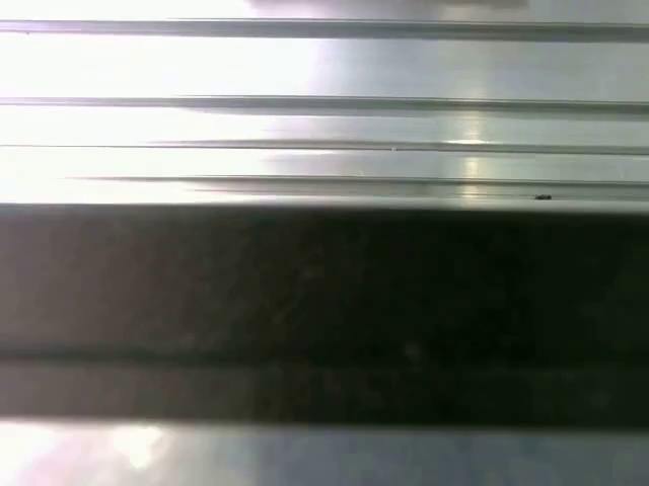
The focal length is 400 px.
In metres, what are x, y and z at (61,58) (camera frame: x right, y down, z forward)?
(-0.132, -0.096, 0.201)

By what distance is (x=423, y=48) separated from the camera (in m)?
0.199

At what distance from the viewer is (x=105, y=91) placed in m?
0.202

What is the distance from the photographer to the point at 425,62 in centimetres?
20.0

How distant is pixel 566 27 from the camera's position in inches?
7.84

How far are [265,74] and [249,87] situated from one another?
0.010m

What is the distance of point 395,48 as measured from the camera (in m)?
0.200

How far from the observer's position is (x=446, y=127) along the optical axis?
0.202 metres

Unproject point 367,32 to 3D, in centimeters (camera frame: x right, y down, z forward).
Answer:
(2.3, -10.7, 20.0)

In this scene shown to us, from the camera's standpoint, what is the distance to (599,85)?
0.200m

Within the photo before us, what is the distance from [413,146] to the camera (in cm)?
20.2

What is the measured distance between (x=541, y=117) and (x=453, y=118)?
1.74 inches

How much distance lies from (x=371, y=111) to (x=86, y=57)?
0.147 metres

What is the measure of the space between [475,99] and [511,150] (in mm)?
31

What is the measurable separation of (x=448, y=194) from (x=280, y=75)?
0.341 feet

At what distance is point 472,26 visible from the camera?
0.653 feet

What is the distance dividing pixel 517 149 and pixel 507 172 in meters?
0.013

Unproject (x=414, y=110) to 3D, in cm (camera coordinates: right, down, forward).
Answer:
(4.6, -6.8, 20.1)
